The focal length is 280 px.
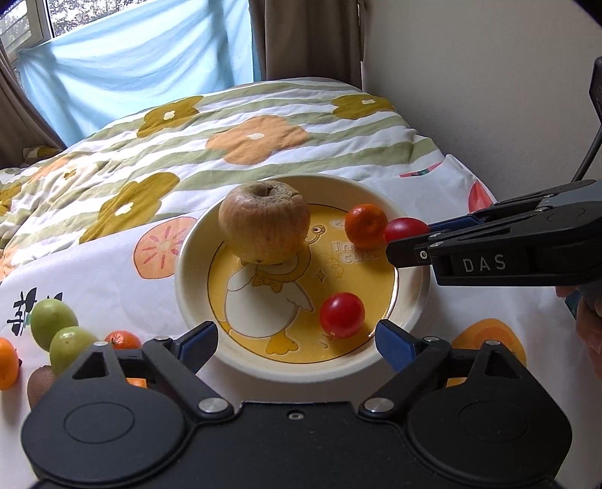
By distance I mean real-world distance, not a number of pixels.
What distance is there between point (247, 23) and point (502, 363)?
1.573 metres

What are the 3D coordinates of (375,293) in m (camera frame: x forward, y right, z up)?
(0.218, 0.064, -0.025)

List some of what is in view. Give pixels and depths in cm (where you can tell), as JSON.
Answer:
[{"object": "wall", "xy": [489, 94], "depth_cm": 54.3}, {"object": "red tomato", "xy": [342, 315], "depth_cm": 18.4}, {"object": "wrinkled brown apple", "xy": [265, 221], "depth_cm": 19.5}, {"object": "brown fruit", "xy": [37, 384]}]

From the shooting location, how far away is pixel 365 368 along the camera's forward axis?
0.156 m

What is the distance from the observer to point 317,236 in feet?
0.853

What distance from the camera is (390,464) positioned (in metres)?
0.042

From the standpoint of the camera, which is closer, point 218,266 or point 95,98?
point 218,266

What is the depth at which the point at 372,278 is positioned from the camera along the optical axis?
22.7 centimetres

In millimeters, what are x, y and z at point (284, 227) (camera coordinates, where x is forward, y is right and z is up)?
(199, -8, 24)

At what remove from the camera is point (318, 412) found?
0.061 m

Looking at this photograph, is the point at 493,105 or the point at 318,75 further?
the point at 318,75

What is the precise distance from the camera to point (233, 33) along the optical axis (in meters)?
1.035

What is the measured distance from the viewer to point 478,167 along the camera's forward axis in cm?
71.2

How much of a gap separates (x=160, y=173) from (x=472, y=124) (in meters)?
0.928

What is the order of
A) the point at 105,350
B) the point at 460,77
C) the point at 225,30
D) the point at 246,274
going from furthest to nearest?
the point at 225,30 > the point at 460,77 > the point at 246,274 > the point at 105,350

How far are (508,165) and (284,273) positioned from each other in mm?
754

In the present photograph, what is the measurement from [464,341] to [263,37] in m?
1.427

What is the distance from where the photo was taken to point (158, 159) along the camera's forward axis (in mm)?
699
